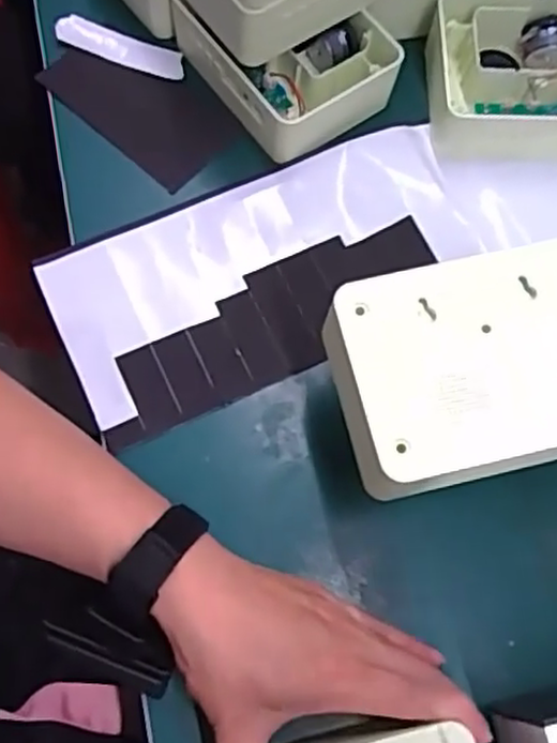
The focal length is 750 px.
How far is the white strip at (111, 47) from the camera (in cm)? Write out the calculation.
Endpoints: (54, 25), (184, 72)
Physical size ≈ 10.2 cm
Size in pixels = √((184 − 54)² + (72 − 25)²) = 138 px
Depth = focal length × physical size / size in pixels = 750 × 10.2 / 138 = 55.4 cm
